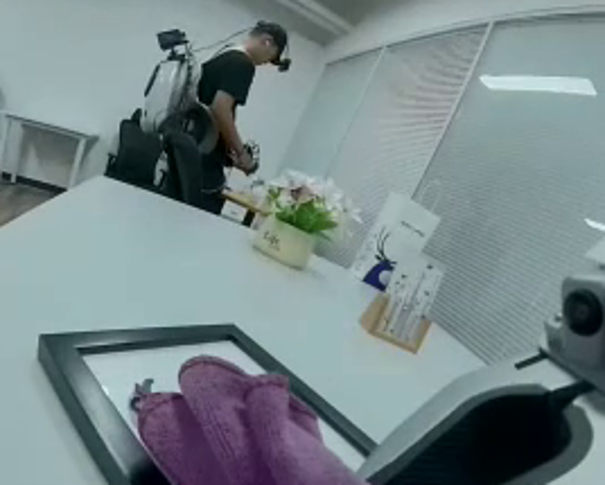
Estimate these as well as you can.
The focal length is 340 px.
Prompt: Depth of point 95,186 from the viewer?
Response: About 68.0 cm.

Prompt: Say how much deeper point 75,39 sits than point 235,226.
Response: About 212.1 cm.

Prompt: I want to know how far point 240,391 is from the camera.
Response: About 10.2 cm.

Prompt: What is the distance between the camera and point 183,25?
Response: About 342.8 cm.

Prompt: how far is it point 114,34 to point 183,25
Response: About 72.9 cm.

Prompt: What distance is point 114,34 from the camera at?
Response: About 318.9 cm.

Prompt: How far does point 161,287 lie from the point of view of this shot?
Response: About 31.0 cm.

